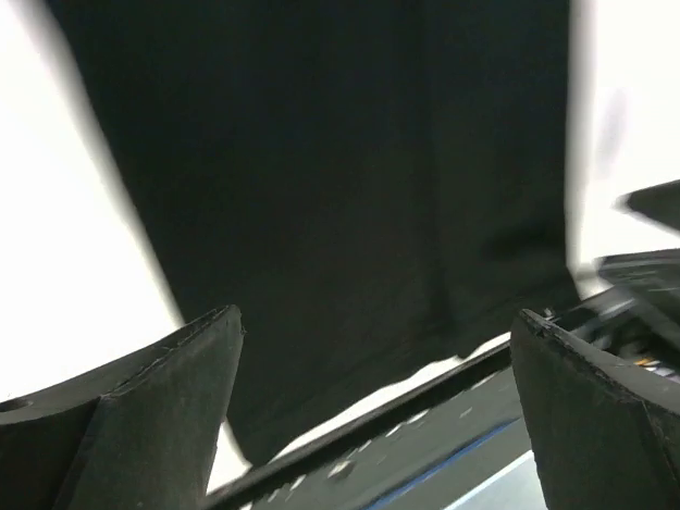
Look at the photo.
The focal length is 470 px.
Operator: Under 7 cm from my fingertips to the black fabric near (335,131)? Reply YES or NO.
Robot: NO
